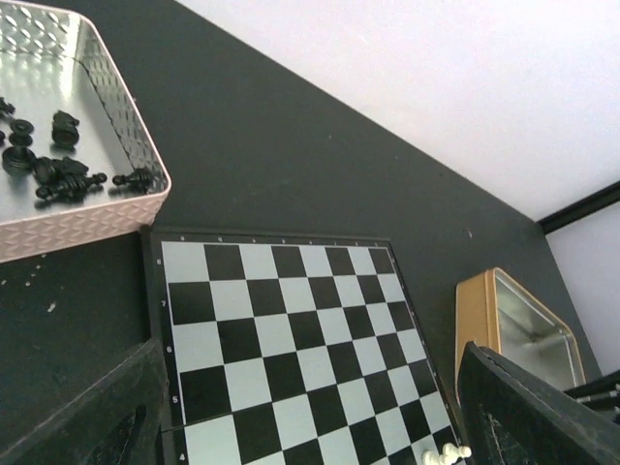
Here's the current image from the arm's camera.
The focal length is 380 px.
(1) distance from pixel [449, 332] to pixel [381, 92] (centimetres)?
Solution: 37.8 centimetres
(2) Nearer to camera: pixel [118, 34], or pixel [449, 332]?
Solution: Looks like pixel [118, 34].
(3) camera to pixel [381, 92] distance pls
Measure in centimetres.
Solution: Its depth is about 60.2 centimetres.
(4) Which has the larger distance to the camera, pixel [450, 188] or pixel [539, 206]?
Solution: pixel [539, 206]
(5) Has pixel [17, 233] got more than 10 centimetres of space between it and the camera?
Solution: Yes
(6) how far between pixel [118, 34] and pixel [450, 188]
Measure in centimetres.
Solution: My estimate is 53.1 centimetres.
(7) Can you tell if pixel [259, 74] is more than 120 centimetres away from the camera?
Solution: No
